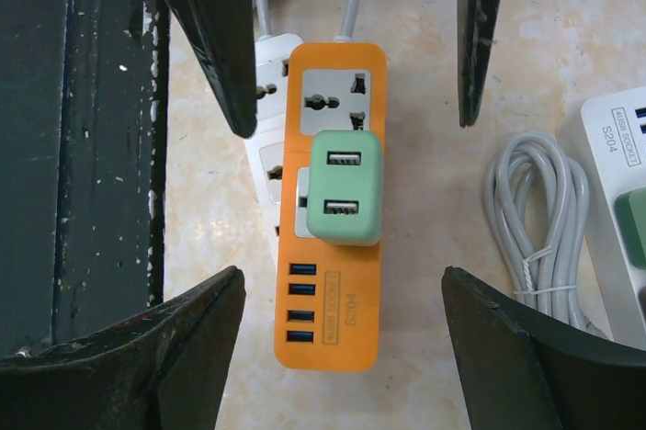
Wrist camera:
**Question:** how far left-right is the white strip located at x=628, y=156 relative to the hand
Answer in a sentence.
**Answer:** Seen from the wrist camera, the white strip located at x=628, y=156 is offset from the fingertips by 6 inches right.

**Question:** fingertips to the white strip located at x=628, y=156, forward component along the gripper's axis only? Answer in a sentence.
**Answer:** The remaining forward travel before the fingers are even with the white strip located at x=628, y=156 is 3 inches.

